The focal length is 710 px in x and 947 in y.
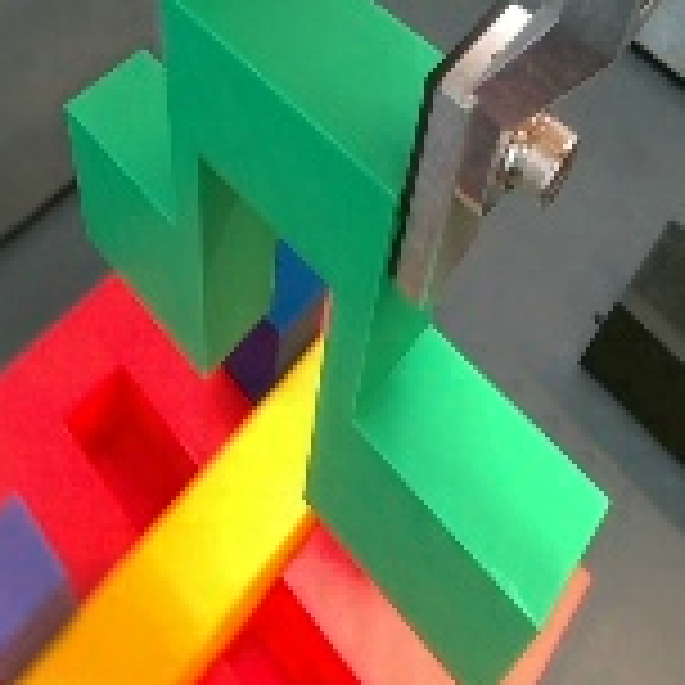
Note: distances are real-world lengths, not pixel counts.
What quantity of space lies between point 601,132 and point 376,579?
1.324 feet

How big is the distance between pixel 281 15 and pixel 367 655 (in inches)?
7.98

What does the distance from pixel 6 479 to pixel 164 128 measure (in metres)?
0.146

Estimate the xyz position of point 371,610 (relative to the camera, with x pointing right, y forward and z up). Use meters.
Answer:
(0.011, 0.297, -0.082)

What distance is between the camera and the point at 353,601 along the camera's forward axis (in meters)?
0.297

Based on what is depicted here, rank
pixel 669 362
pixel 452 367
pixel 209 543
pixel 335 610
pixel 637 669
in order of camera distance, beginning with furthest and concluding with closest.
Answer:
1. pixel 669 362
2. pixel 637 669
3. pixel 335 610
4. pixel 209 543
5. pixel 452 367

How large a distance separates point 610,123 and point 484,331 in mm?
190

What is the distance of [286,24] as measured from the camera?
149 millimetres

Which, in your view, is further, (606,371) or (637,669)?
(606,371)

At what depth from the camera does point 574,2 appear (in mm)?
98

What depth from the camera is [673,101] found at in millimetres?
562

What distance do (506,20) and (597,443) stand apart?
1.083ft

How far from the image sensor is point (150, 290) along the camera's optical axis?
0.230m

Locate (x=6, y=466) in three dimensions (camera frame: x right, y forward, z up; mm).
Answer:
(-143, 289, -40)

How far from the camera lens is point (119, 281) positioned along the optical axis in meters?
0.337

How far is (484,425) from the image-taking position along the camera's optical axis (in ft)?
0.602

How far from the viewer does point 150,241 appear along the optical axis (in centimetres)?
21.3

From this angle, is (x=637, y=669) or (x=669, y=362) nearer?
(x=637, y=669)

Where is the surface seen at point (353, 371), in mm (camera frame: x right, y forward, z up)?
(2, 167, -5)

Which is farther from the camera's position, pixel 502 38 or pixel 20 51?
pixel 20 51

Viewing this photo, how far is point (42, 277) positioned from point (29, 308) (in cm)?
1.8

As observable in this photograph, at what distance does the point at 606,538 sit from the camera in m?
0.393

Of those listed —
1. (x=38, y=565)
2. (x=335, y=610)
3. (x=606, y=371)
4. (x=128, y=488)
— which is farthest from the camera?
(x=606, y=371)
